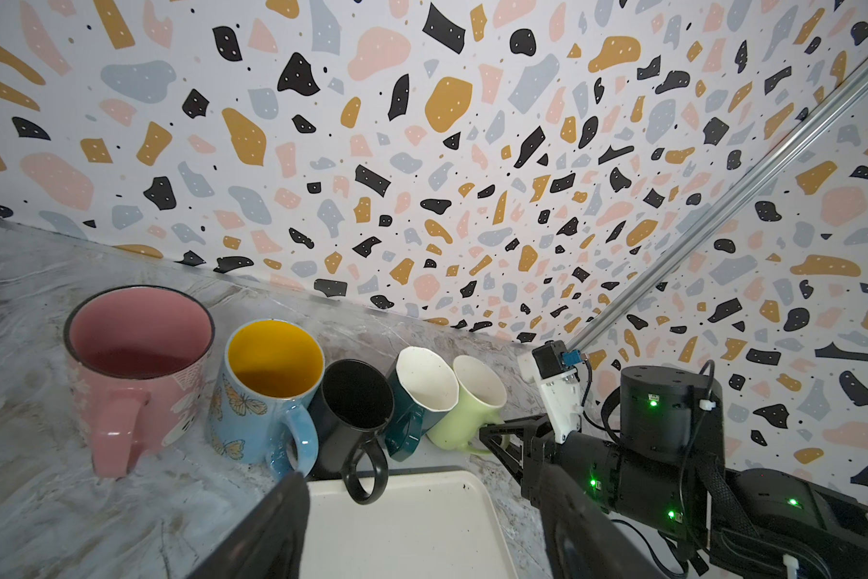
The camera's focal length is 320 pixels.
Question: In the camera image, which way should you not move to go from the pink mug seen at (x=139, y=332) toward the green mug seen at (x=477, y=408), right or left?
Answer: left

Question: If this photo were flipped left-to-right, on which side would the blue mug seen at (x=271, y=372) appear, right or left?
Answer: right

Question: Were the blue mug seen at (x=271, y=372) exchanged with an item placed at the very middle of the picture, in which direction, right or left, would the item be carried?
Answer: left

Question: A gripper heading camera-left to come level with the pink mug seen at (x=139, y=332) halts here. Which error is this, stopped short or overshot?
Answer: stopped short

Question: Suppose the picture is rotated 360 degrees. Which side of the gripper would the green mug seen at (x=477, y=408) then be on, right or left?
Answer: right

